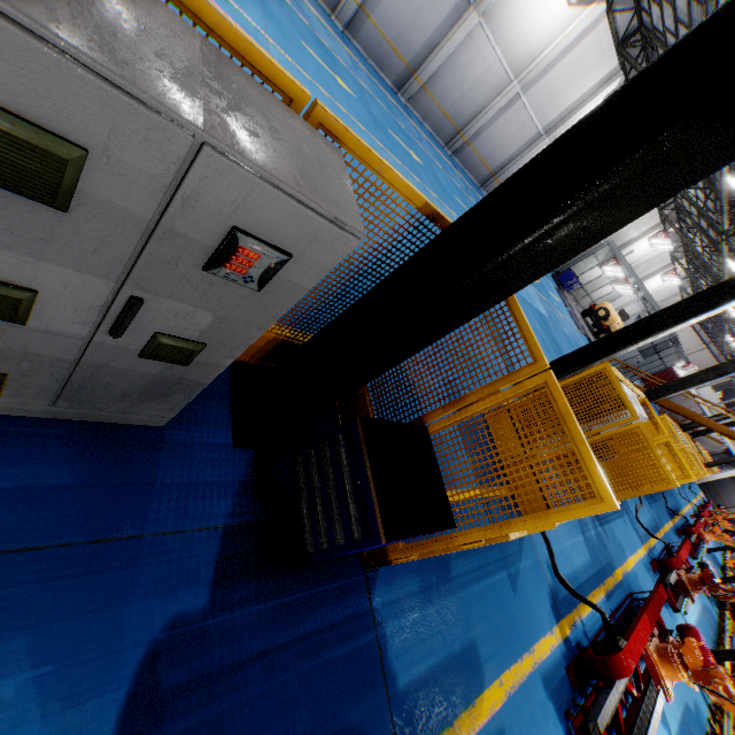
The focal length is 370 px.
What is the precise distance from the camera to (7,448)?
210 cm

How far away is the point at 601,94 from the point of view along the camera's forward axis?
61.2ft

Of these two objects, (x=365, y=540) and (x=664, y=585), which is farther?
(x=664, y=585)

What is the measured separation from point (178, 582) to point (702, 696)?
12.8 metres

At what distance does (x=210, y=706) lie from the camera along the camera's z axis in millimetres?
2215

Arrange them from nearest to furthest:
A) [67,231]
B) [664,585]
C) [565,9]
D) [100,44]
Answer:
[100,44], [67,231], [664,585], [565,9]

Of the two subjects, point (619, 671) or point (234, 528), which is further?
point (619, 671)

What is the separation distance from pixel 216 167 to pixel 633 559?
42.1ft

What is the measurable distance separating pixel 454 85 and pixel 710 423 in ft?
65.8

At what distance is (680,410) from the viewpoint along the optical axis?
1847cm

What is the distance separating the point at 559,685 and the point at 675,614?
856 cm

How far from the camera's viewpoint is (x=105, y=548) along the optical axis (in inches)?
86.7

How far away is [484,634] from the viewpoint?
4246 mm

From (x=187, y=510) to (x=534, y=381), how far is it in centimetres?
267

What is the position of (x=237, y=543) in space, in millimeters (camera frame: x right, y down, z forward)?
(-978, 1323, 2758)

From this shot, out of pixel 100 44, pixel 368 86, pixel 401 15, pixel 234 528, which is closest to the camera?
pixel 100 44

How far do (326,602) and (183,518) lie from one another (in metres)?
1.39

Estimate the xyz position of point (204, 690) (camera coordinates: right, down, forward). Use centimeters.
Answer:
(-99, 196, 223)

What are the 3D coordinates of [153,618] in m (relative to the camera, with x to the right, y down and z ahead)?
(-1.29, 1.51, 2.21)

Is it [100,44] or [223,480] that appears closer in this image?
[100,44]

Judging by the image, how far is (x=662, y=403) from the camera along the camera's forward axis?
1902 centimetres

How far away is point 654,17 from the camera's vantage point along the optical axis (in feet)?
50.3

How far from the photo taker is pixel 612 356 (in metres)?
8.30
